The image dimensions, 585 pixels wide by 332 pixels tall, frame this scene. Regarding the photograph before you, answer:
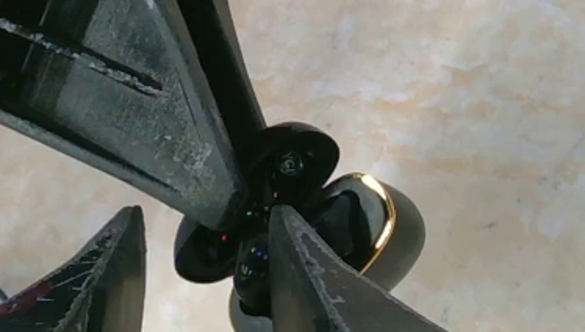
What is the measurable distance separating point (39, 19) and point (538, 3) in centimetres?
30.8

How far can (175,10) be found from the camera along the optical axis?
0.168 metres

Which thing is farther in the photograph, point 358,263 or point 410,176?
point 410,176

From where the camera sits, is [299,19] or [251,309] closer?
[251,309]

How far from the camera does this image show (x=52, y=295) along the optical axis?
0.302 feet

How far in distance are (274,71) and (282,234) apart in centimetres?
36.7

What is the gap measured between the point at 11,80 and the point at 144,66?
4.0cm

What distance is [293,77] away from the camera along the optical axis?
1.547ft

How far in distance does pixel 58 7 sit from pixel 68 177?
0.413 m

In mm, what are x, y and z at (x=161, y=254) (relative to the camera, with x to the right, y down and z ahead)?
(-94, 63, 481)

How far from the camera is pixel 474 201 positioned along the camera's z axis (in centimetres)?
37.8

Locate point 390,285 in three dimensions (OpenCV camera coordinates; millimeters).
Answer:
(24, 29, 172)

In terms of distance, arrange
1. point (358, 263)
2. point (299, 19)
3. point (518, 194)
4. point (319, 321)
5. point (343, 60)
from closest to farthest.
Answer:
point (319, 321) < point (358, 263) < point (518, 194) < point (343, 60) < point (299, 19)

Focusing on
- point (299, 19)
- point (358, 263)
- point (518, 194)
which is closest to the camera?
point (358, 263)

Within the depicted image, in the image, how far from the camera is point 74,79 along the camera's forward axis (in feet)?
0.569

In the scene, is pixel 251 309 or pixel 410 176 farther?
pixel 410 176

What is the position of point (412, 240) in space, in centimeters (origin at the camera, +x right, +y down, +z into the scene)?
(2.9, 1.8, 16.9)

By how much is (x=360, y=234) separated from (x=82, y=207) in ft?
1.393

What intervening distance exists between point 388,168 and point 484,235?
0.070 m

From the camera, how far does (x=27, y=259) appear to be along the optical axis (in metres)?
0.556

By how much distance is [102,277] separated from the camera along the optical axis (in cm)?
9.9

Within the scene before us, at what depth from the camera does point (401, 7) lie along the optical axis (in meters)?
0.444

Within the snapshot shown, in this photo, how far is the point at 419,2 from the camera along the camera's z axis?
0.438 meters
